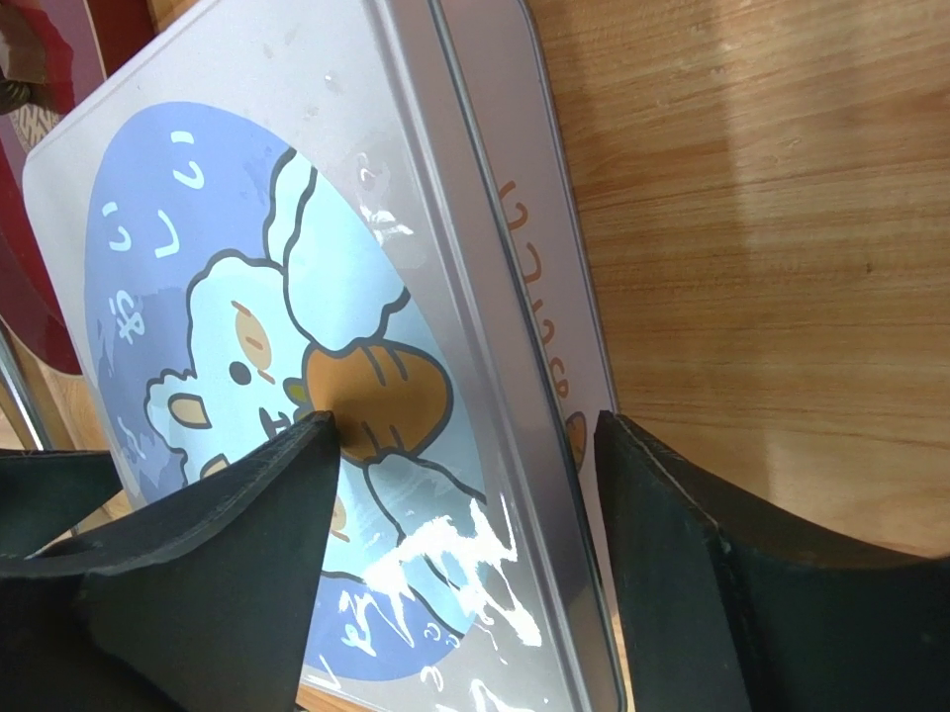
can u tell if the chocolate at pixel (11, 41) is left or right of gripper left
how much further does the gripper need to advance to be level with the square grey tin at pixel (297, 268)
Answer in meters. 0.022 meters
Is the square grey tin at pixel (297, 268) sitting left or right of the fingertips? left
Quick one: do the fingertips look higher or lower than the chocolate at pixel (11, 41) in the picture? lower
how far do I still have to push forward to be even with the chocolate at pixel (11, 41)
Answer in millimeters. 230 millimeters
